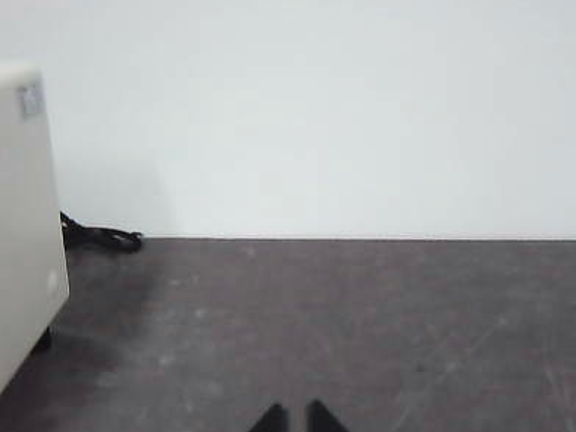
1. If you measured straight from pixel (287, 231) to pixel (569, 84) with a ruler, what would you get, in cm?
My estimate is 33.3cm.
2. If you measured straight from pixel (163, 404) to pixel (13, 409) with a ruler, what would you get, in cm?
My estimate is 9.5cm.
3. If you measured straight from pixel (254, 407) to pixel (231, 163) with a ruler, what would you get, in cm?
My estimate is 34.9cm.
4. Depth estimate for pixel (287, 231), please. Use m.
Roughly 0.747m.
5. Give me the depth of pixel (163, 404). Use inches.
Its depth is about 16.9in.
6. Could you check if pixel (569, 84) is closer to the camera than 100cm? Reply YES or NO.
YES.
